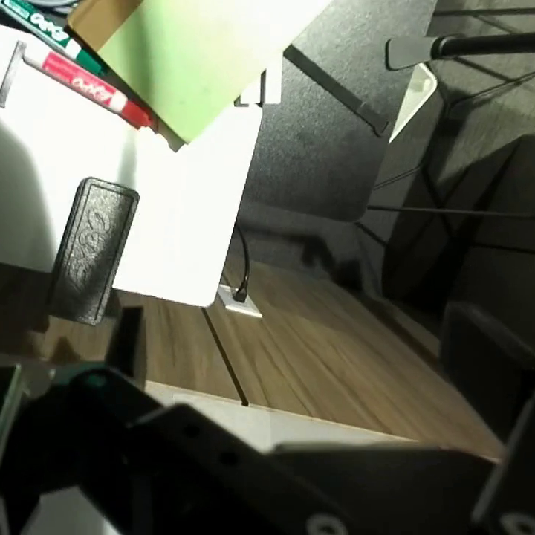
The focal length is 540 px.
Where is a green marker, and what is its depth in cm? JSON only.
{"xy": [44, 30], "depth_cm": 45.8}
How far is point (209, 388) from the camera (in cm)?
76.6
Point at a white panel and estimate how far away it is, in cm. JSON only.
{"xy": [185, 246], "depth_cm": 50.9}
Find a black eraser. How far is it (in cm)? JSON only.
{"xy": [93, 253], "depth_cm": 47.9}
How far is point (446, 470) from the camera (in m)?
0.09
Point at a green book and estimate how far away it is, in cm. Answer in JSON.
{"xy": [200, 67], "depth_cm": 46.2}
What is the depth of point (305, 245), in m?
1.62
